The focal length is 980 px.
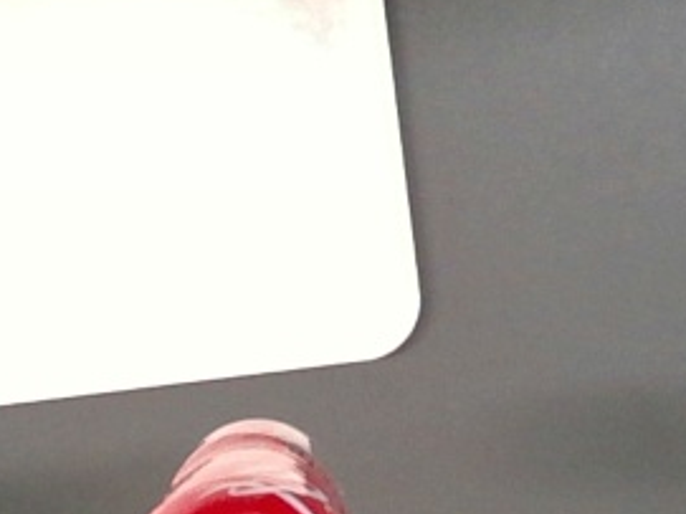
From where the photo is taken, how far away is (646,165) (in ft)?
1.828

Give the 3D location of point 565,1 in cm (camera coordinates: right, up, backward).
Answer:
(11.9, 13.7, -54.8)

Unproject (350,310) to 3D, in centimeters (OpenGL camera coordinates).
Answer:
(0.3, -3.1, -56.1)

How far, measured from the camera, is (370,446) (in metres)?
0.570

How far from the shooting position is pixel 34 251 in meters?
0.557

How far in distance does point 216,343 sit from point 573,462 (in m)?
0.219

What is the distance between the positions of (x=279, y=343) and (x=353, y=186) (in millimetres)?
99

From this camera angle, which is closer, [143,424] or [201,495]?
[201,495]

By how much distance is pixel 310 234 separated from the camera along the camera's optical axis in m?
0.557

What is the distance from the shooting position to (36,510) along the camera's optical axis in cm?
57.1

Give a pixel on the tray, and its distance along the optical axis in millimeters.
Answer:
(72, 143), 551 millimeters

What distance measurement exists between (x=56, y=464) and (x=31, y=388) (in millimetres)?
49

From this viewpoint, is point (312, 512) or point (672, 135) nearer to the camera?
point (312, 512)

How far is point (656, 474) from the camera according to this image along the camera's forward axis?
574 millimetres

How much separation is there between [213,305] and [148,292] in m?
0.039

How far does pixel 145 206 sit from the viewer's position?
0.555 m

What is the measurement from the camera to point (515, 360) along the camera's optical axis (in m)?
0.567
